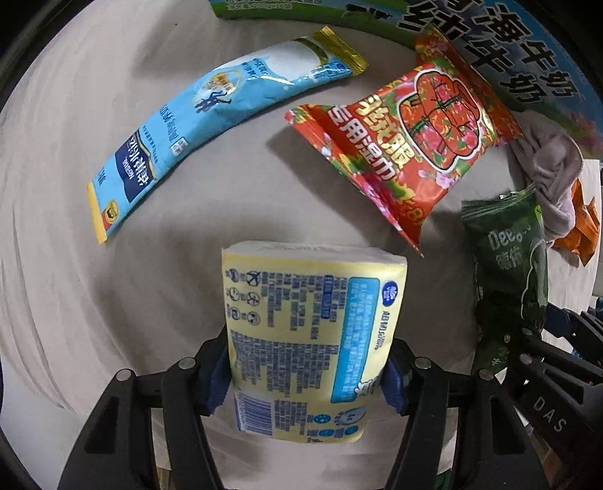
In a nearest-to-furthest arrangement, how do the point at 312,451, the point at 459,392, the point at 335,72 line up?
the point at 459,392
the point at 335,72
the point at 312,451

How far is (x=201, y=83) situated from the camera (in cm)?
9.0

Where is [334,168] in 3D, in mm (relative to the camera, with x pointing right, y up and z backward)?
(15, 41, -103)

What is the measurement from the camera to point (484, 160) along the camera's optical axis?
0.10 meters

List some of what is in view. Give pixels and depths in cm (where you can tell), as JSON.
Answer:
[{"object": "grey cloth", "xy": [94, 320]}, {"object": "red floral packet", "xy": [407, 140], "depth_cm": 9.4}]

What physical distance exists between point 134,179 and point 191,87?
0.06 metres

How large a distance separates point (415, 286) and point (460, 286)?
0.03 metres

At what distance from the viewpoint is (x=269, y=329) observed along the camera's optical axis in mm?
74

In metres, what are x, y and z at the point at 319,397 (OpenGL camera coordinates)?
(0.006, -0.055, -0.077)

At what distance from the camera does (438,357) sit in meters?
0.12

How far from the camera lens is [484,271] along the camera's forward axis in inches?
4.00

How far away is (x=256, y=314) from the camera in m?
0.07

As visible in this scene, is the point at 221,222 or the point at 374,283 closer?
the point at 374,283

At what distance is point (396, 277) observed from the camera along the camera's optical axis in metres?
0.07

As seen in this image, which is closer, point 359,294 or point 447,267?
point 359,294

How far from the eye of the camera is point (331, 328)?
0.07m

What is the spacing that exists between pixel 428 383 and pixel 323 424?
0.158ft
